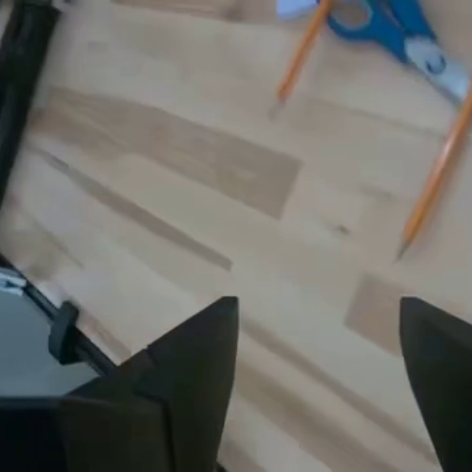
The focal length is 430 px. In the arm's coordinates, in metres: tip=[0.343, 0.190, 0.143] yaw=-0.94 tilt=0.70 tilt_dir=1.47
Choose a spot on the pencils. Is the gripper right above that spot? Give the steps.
Pencils: at (455, 138)
Going straight down, the gripper lands at: (446, 291)
Gap right in the image ≈ 0.008 m
Gap up in the image ≈ 0.089 m
Image right, in the arm's axes = (cos(yaw), sin(yaw)) = (cos(-0.94), sin(-0.94)) = (0.590, -0.808)
Image up, in the arm's axes = (-sin(yaw), cos(yaw)) = (0.808, 0.590)
Move = gap right × image right + gap up × image up = 0.008 × (0.590, -0.808) + 0.089 × (0.808, 0.590) = (0.077, 0.046) m
Goal = tip + move = (0.343, 0.190) + (0.077, 0.046) = (0.420, 0.236) m
Length of the move = √(0.077² + 0.046²) = 0.090 m
Lined up (within 0.02 m)? 0.090 ≥ 0.02, so no
